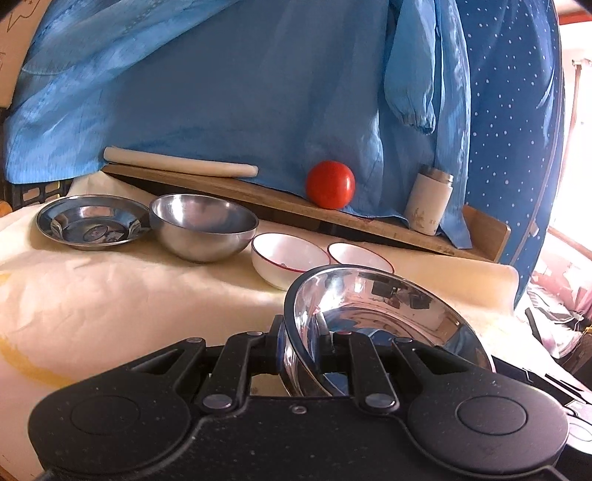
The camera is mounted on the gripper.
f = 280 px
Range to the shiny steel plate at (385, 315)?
20.3 cm
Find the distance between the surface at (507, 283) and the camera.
37.2 cm
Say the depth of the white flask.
40.6 cm
